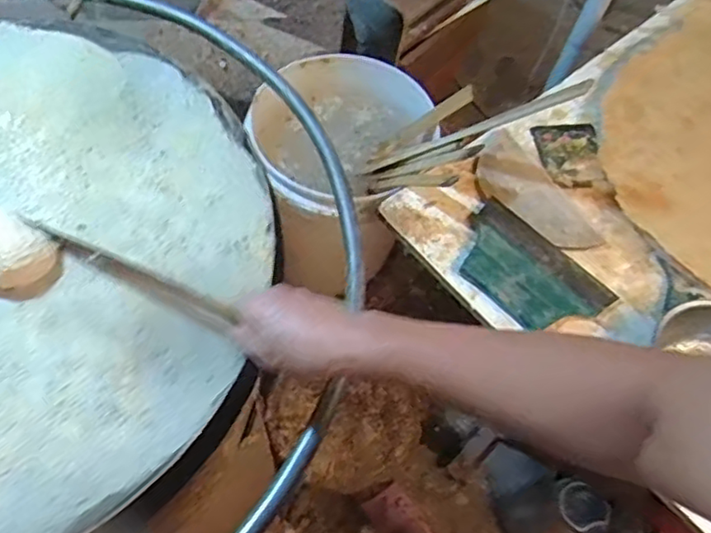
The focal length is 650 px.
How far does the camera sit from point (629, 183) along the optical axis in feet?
3.106

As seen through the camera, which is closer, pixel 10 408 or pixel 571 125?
pixel 10 408

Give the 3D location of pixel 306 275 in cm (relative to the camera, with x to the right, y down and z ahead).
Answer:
(-8.5, 1.4, 106.5)

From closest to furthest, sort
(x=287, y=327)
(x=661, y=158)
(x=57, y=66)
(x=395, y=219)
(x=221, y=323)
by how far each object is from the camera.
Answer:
(x=287, y=327), (x=221, y=323), (x=57, y=66), (x=395, y=219), (x=661, y=158)

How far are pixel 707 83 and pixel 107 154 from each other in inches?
34.39

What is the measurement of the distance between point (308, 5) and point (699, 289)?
69.0cm

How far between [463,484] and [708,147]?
2.617 ft

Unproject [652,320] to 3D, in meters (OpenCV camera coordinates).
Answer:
(0.363, 0.067, 0.874)

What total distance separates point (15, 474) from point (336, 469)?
71.9 cm

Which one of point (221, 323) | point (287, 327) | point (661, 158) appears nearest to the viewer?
point (287, 327)

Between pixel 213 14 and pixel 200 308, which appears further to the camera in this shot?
pixel 213 14

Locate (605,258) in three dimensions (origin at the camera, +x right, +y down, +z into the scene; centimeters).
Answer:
(31.8, -1.1, 90.0)

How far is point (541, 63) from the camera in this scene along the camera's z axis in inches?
62.56

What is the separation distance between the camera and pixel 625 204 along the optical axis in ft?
3.072

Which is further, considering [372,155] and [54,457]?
[372,155]

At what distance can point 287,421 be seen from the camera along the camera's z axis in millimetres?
1175

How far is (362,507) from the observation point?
4.393ft

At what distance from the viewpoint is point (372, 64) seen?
1032 mm

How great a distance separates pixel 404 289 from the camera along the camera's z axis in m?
1.166

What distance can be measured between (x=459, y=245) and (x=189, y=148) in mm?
383

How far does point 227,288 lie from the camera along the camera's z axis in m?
0.614

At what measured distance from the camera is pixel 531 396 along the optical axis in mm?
438

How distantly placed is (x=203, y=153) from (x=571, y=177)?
53.4 centimetres
